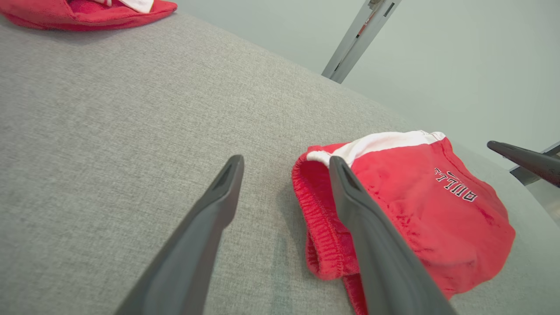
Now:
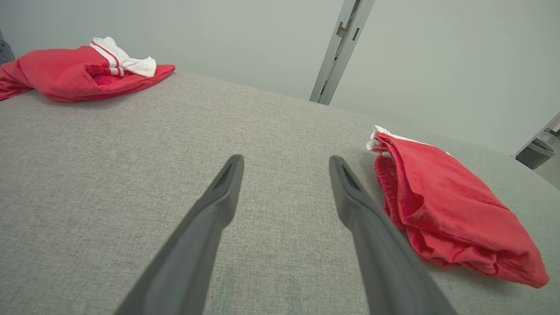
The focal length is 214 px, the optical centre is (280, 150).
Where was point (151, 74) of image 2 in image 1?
[146, 10]
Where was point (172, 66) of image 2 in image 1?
[174, 5]
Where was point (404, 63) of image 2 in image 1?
[431, 54]
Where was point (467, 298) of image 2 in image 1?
out of view
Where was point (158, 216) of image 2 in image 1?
[131, 203]
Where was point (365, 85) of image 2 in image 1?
[384, 70]
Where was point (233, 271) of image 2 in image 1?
[220, 286]
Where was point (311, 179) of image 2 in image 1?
hidden
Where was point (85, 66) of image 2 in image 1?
out of view
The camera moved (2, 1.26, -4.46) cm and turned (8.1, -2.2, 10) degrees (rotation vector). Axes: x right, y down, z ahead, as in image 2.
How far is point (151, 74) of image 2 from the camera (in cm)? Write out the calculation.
In image 1: (146, 10)
Lens distortion: small
Without the rotation = (146, 10) rotated by (-8.1, 2.2, -10) degrees = (148, 74)
Shift in x = 148 − 151 = -3 px, too small to triangulate
Estimated depth ≈ 33.7 cm
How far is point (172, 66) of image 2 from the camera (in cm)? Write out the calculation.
In image 1: (174, 5)
Lens distortion: small
Without the rotation = (174, 5) rotated by (-8.1, 2.2, -10) degrees = (172, 65)
Shift in y = 65 − 66 = -1 px, too small to triangulate
Estimated depth ≈ 39.0 cm
